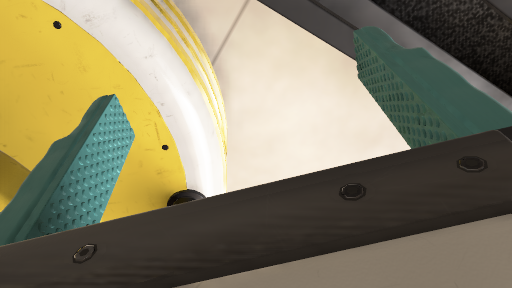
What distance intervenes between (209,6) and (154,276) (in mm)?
519

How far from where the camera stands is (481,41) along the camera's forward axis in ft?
1.497

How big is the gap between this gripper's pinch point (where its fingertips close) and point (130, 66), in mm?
220

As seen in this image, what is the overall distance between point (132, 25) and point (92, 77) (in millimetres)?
63

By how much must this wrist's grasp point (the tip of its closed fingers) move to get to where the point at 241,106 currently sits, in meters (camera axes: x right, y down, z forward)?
(-0.014, -0.032, 0.434)

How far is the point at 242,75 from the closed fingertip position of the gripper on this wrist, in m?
0.414

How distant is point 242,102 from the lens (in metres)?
0.614

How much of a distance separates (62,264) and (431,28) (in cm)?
46.6

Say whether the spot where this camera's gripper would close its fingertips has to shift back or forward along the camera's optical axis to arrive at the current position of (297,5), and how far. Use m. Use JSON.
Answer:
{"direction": "forward", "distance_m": 0.106}

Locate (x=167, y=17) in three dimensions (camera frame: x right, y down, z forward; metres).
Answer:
(-0.095, -0.136, 0.423)

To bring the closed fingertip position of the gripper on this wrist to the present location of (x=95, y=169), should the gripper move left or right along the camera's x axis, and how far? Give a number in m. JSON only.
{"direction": "left", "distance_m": 0.051}

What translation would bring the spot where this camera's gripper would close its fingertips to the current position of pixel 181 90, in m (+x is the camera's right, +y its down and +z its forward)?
(-0.066, -0.026, 0.208)

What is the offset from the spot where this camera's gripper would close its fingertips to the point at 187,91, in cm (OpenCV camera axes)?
(-6.1, -2.6, 21.3)

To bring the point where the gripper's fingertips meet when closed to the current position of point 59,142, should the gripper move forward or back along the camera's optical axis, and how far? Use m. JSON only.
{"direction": "back", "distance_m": 0.036}

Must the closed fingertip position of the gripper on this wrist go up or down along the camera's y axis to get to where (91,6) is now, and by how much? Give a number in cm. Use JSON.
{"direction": "up", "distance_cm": 9.2}

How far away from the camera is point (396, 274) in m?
0.052

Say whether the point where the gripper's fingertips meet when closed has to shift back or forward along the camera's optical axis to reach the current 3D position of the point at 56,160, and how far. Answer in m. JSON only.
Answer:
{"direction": "back", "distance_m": 0.049}

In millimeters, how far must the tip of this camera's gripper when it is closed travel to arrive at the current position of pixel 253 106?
436

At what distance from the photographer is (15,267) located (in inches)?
2.95

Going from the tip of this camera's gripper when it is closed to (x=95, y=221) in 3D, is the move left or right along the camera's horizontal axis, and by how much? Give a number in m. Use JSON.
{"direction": "left", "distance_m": 0.047}
